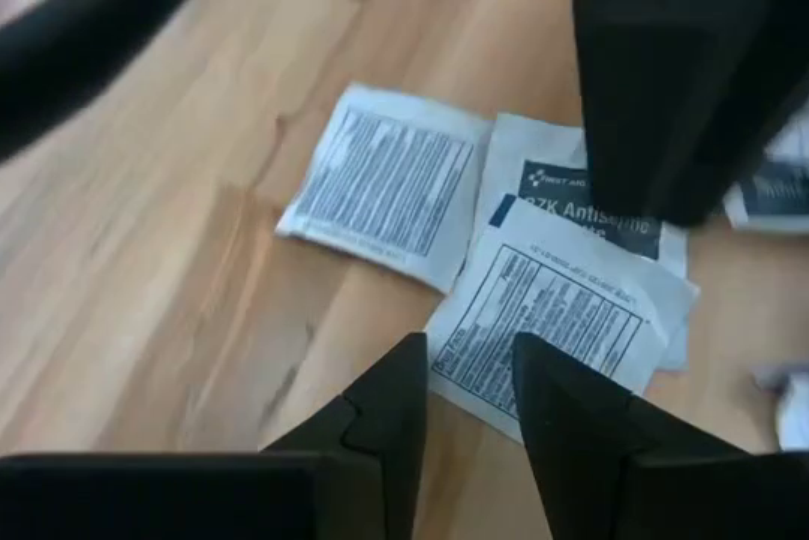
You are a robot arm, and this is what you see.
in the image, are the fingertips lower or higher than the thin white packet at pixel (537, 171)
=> Lower.
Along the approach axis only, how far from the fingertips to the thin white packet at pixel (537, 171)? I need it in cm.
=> ~2.0 centimetres.
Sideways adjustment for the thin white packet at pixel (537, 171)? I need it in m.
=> Right by 0.016 metres.
